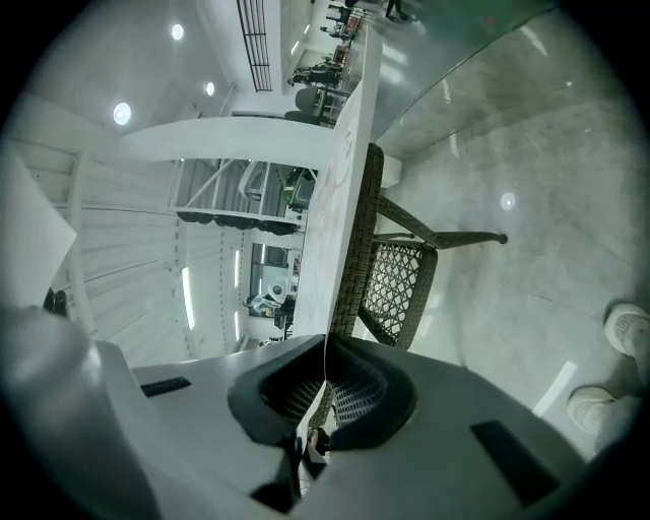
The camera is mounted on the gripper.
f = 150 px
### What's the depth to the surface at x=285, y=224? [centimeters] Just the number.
124.8

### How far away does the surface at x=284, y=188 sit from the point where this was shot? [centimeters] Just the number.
115.5

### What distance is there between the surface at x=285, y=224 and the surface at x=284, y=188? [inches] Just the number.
11.9

